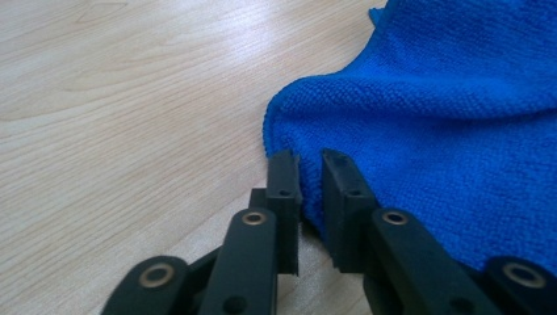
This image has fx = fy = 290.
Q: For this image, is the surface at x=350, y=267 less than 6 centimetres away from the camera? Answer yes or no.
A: No.
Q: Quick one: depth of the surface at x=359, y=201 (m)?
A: 0.072 metres.
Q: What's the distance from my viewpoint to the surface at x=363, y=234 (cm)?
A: Around 7.3 centimetres.
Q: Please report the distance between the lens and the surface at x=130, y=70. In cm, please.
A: That's 14.9 centimetres.
